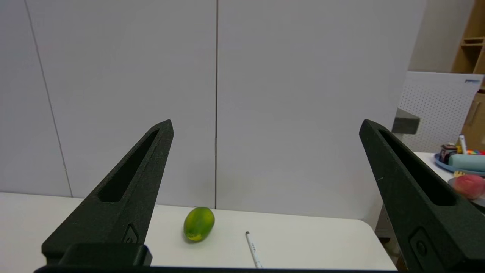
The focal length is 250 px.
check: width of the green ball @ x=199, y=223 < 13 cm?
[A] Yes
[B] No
[A] Yes
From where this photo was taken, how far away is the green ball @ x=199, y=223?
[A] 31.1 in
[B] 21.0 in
[B] 21.0 in
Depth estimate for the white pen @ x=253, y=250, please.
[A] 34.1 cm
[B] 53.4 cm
[B] 53.4 cm
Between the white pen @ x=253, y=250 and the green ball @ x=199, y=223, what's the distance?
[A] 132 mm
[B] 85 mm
[A] 132 mm
